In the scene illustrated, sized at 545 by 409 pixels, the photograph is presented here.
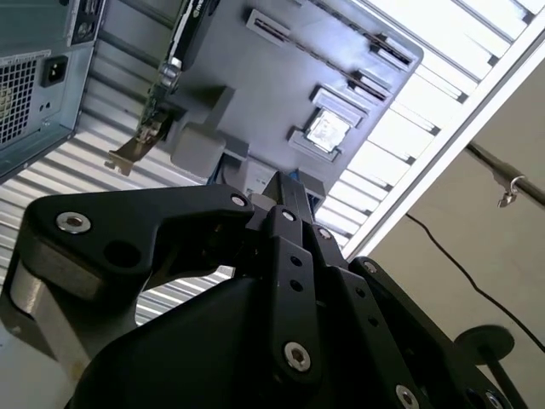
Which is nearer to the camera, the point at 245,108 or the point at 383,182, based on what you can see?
the point at 245,108

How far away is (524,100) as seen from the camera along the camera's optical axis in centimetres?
110.1

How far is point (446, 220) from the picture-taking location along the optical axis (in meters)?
1.356

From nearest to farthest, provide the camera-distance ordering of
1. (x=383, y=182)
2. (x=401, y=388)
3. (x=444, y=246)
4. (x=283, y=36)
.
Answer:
(x=401, y=388) < (x=283, y=36) < (x=383, y=182) < (x=444, y=246)

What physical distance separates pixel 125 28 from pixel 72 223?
305mm

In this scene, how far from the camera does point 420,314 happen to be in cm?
10.1

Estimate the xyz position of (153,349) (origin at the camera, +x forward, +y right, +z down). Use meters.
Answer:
(0.058, -0.021, 0.025)

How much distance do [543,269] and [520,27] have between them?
1635mm

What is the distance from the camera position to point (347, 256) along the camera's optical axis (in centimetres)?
44.4

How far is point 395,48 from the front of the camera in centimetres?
28.6

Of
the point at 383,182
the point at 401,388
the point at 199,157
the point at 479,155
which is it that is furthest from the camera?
the point at 479,155

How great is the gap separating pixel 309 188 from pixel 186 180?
5.69 inches

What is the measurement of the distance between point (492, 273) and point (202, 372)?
180.3 cm

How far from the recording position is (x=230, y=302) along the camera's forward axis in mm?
77

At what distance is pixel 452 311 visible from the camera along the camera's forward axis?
164.9 cm

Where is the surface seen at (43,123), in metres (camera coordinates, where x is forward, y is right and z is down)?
(0.313, -0.214, -0.076)

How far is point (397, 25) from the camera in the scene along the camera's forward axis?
0.998 ft

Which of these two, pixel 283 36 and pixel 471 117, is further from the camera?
pixel 471 117

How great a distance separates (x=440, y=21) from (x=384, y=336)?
32.5 cm

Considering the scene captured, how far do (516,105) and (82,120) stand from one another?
128.8 cm

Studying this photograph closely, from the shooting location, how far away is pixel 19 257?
0.069m

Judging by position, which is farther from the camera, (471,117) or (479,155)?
(479,155)

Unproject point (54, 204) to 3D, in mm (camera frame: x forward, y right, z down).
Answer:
(70, -46, 0)
